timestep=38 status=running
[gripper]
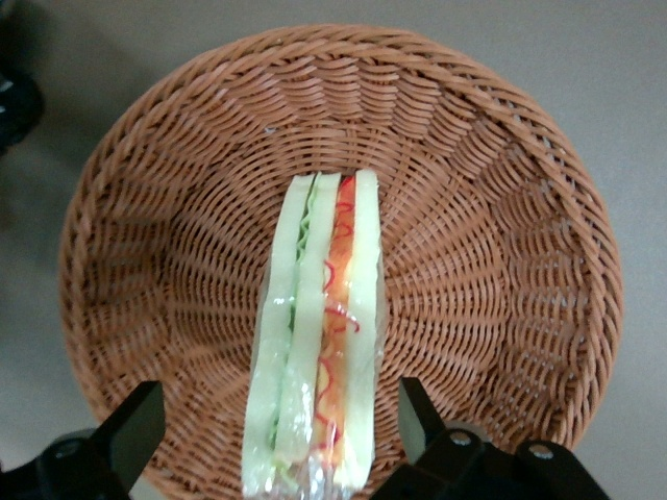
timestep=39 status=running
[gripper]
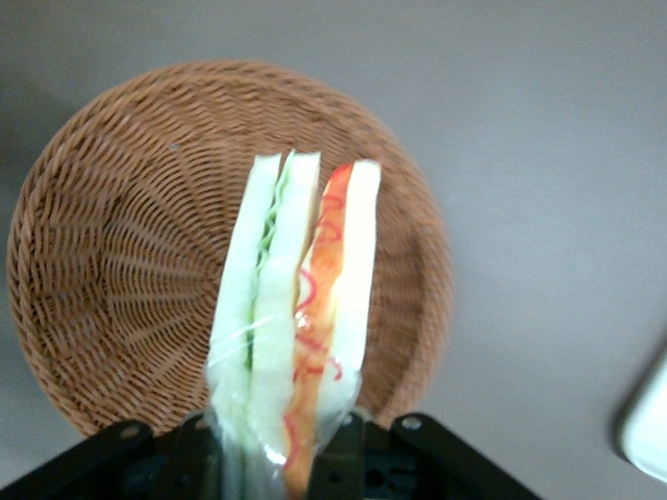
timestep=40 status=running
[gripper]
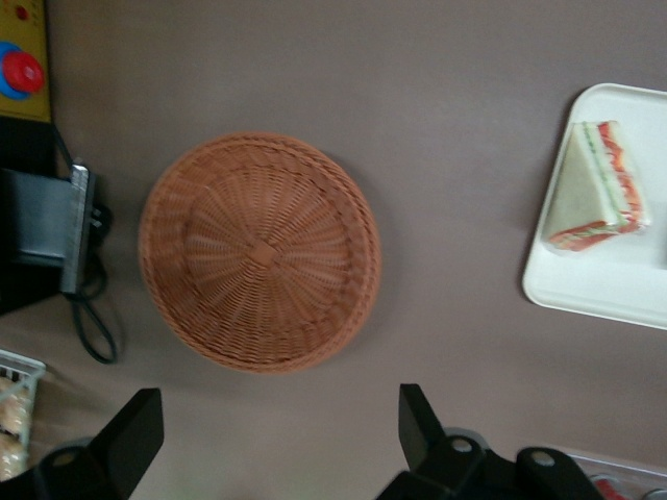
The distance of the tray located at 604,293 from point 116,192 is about 643 mm.
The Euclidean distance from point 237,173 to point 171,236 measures 117 mm.
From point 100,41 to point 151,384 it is 469 mm.
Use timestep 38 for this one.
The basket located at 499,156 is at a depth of 200 mm.
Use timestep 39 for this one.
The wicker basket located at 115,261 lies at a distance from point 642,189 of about 401 mm.
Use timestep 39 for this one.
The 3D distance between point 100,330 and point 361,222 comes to 260 mm.
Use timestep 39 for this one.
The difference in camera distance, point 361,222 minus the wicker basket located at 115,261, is -155 mm.
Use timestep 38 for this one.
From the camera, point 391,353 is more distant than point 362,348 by 90 mm.
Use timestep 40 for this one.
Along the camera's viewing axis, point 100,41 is 497 mm out.
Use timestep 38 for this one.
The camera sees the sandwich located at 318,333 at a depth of 167 mm.
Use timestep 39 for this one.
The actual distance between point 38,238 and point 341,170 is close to 227 mm.
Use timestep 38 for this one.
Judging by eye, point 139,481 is 311 mm from the camera.
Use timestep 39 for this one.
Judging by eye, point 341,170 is 162 mm from the camera.
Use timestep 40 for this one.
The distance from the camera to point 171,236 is 511 mm.
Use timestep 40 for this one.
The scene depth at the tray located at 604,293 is 500 mm.
